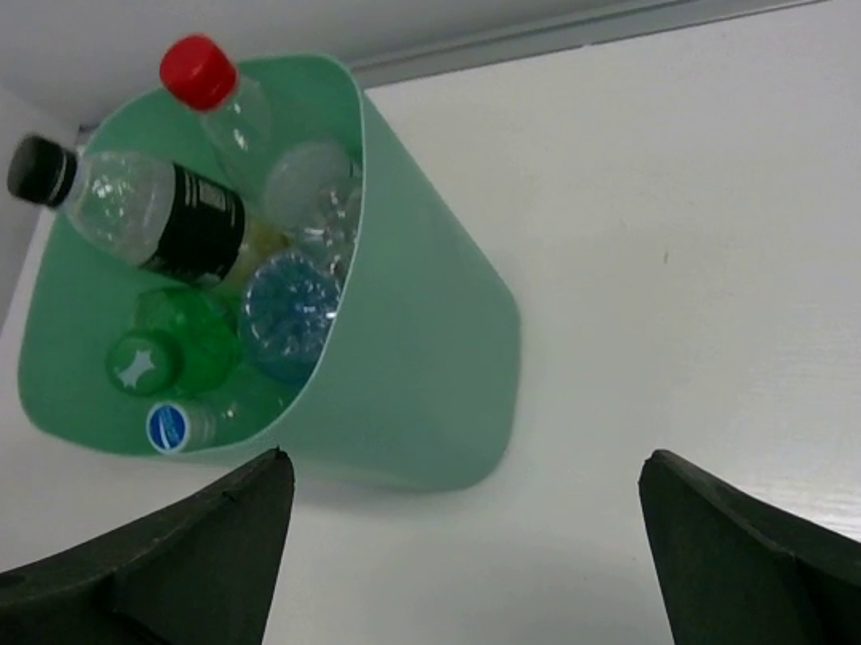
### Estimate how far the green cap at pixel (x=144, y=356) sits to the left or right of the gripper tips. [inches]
About 5.8 inches to the left, I think.

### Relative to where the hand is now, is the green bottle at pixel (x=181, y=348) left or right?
Easy: left.

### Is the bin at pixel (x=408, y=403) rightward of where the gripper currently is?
No.

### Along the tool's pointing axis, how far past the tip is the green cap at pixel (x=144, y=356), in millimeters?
111 millimeters ahead.

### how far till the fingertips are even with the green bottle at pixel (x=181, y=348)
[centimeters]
12.5 centimeters from the fingertips.

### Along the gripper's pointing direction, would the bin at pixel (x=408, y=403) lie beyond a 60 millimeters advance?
Yes.

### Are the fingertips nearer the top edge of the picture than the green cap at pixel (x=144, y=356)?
No.

